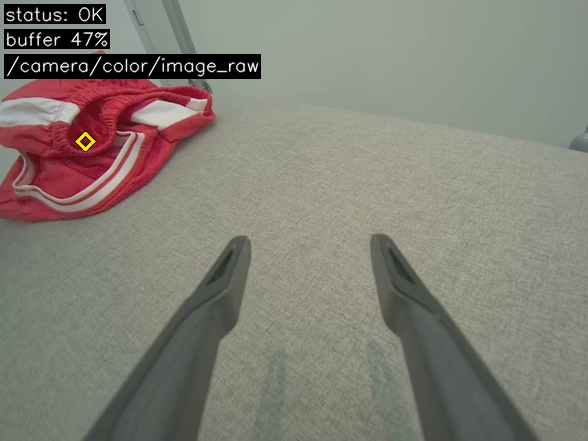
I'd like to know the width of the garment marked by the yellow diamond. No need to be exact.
9 inches
